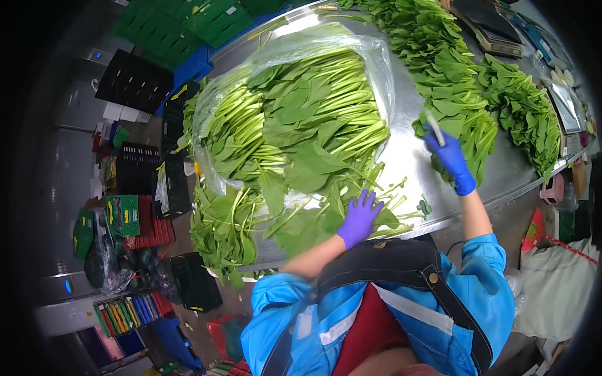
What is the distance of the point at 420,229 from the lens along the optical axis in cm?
45.8

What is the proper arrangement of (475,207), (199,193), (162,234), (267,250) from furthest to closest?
(162,234) → (199,193) → (267,250) → (475,207)

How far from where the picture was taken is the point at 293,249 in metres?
0.57

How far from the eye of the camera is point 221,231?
0.67m

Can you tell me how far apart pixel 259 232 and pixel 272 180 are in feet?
0.66

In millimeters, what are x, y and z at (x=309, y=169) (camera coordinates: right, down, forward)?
(22, -46, 488)

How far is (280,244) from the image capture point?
60.6 cm

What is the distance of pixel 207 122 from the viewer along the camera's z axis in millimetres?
519

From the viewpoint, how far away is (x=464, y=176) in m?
0.28

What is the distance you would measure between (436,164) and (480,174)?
0.15 metres

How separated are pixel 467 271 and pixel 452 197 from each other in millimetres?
294

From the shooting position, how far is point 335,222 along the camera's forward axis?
1.682 ft

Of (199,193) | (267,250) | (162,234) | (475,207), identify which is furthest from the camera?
(162,234)

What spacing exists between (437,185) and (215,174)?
0.75 metres

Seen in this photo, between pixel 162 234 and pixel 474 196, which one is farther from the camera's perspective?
pixel 162 234

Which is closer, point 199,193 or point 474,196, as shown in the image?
point 474,196

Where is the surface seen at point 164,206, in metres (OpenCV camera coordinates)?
(-1.501, 0.177, 1.752)

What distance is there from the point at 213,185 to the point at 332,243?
20.21 inches

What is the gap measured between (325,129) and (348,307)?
40.0cm

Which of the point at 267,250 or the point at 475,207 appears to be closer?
the point at 475,207

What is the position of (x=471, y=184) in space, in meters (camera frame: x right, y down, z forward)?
(0.343, -0.014, 0.281)

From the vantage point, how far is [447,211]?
1.452 ft

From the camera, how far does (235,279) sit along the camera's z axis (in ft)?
3.08
